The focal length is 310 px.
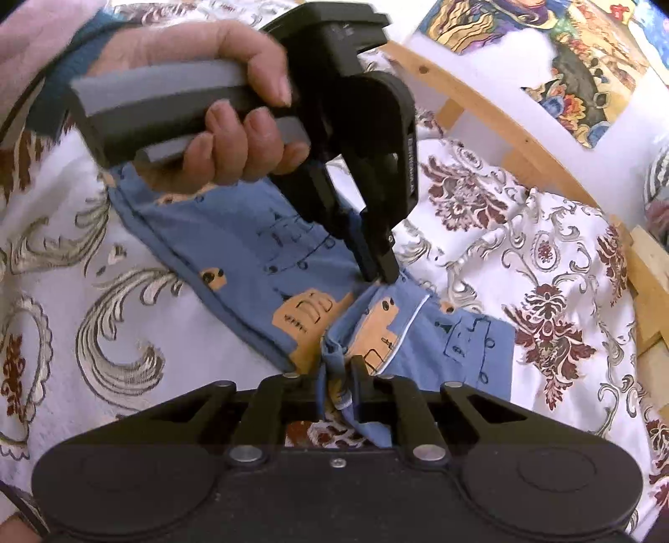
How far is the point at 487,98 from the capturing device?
0.62m

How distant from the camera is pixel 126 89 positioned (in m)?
0.09

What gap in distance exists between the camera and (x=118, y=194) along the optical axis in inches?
7.58

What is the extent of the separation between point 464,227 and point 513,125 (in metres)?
0.41

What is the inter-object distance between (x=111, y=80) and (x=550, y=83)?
883mm

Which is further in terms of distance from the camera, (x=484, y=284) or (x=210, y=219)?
(x=484, y=284)

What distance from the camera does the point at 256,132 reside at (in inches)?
5.44

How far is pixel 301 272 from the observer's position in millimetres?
241

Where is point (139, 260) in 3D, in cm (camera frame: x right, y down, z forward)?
(-13.2, -1.8, 17.7)

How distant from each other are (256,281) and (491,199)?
431mm

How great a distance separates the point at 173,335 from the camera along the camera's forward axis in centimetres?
16.5

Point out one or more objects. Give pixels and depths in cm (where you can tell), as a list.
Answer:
- wooden rail [502, 130]: 60.3 cm
- colourful printed cloth [565, 63]
- pants [259, 259]: 22.6 cm

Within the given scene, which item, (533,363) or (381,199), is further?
(533,363)

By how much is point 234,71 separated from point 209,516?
0.571 feet

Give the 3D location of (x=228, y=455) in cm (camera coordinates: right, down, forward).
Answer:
(-2.2, 3.3, 5.4)

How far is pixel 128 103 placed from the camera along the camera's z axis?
89mm

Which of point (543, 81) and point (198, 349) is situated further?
point (543, 81)

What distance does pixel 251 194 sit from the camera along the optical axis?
27.1 cm
